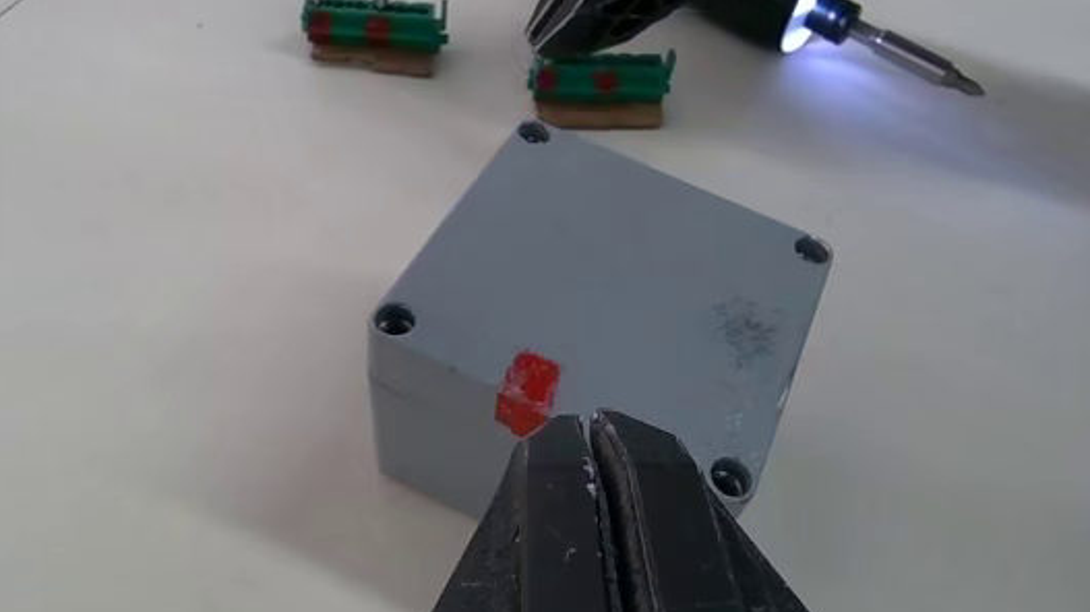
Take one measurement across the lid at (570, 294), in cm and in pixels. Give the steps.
Actual size ~ 7.3 cm
Edge pixels: (425, 246), (794, 369)
Size in the image = sqrt((794 - 425)**2 + (369 - 246)**2) = 389 px
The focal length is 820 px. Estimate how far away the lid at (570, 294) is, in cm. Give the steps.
Depth = focal length * actual size / size in the image = 820 * 7.3 / 389 = 15.4 cm
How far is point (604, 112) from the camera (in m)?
0.261
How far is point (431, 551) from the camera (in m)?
0.178
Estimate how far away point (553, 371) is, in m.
0.143
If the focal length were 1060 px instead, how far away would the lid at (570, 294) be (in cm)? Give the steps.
Depth = focal length * actual size / size in the image = 1060 * 7.3 / 389 = 19.9 cm
